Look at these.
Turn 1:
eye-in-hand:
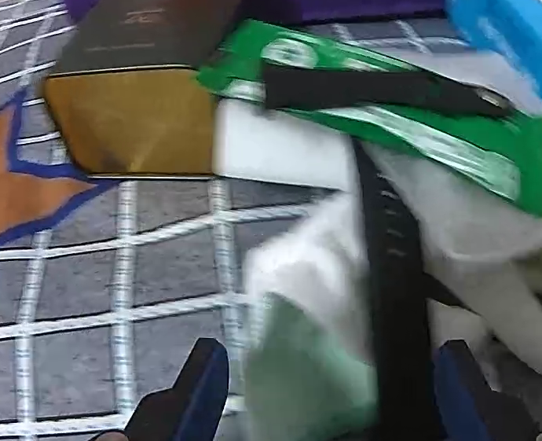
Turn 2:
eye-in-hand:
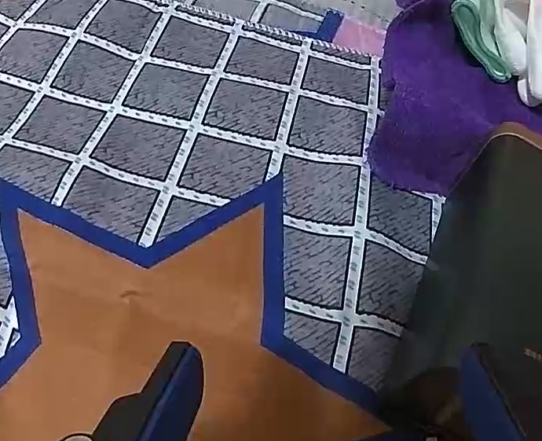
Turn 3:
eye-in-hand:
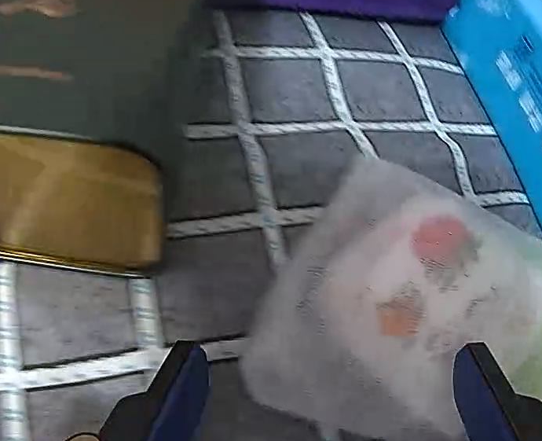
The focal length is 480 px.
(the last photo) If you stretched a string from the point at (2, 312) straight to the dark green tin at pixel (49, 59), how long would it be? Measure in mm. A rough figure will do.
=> It's about 74 mm.
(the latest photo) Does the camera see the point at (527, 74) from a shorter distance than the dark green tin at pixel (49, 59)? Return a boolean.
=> False
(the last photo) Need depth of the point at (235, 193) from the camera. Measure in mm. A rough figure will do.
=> 158 mm from the camera.
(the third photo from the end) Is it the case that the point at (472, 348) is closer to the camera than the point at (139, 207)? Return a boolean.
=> True
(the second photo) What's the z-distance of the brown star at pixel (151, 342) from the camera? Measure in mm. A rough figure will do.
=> It's roughly 170 mm from the lens.
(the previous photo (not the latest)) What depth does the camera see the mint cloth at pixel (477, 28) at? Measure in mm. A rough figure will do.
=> That's 261 mm.
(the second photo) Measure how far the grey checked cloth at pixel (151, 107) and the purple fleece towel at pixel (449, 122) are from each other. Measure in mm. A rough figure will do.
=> 143 mm or so.
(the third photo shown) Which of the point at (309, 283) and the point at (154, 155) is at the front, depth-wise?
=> That would be the point at (154, 155).
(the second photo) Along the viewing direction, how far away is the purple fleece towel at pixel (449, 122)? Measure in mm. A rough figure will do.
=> It's roughly 198 mm from the lens.
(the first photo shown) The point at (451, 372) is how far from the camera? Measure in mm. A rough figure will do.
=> Close to 94 mm.
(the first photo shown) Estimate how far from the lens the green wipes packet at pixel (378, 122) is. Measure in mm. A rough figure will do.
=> The green wipes packet at pixel (378, 122) sits about 144 mm away.
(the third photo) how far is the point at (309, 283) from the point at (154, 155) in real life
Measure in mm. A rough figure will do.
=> It comes to 72 mm.
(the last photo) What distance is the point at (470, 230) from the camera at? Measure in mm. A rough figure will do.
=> The depth is 143 mm.
